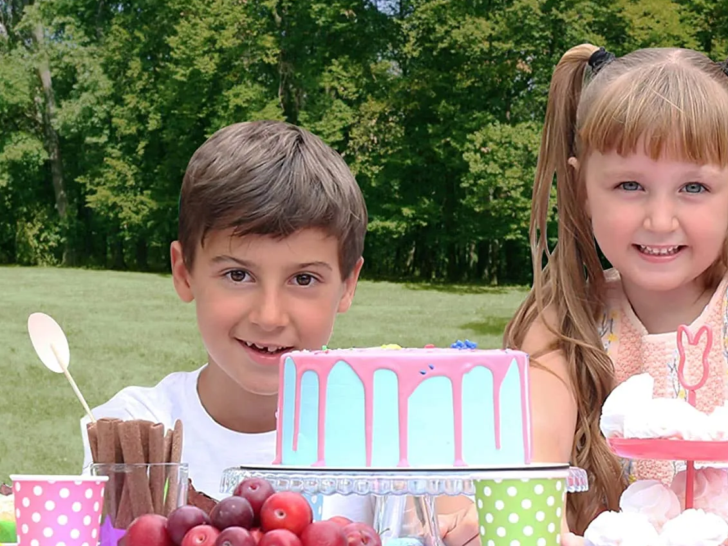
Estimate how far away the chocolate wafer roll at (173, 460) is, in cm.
196.0
